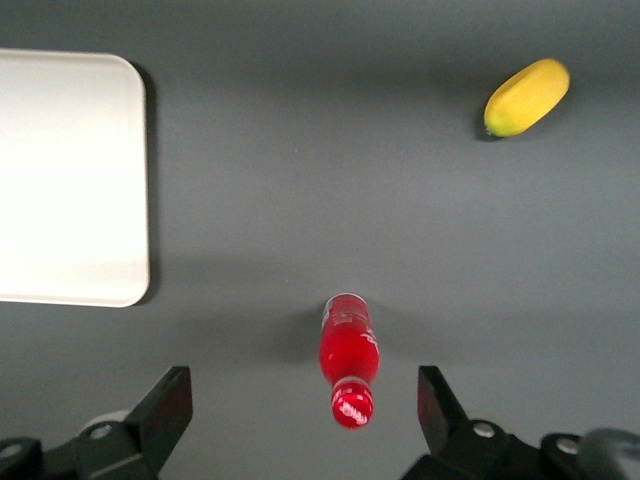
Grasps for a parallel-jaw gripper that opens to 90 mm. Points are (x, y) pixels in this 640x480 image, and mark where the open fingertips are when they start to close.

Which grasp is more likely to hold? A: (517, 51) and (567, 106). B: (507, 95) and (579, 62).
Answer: A

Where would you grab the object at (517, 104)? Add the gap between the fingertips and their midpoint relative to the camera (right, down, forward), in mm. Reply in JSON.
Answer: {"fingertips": [[498, 75], [539, 126]], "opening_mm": 66, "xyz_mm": [194, -139, 380]}

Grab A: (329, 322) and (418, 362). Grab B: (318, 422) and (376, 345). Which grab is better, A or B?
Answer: B

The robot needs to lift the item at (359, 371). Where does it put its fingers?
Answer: [[316, 381], [383, 374]]

